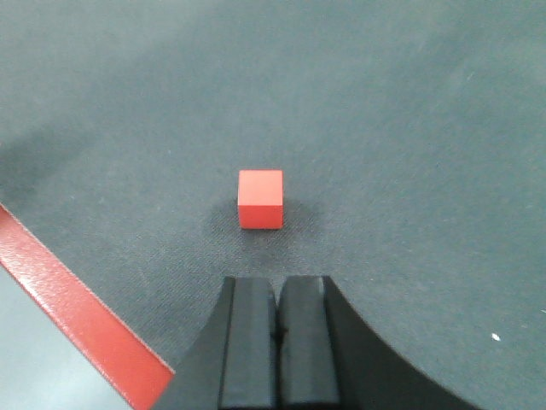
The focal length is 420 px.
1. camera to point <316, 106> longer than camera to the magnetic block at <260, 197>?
Yes
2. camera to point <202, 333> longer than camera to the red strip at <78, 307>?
No
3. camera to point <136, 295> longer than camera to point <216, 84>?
No
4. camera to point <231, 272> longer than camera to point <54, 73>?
No
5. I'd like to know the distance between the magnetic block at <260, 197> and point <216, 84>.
19 cm
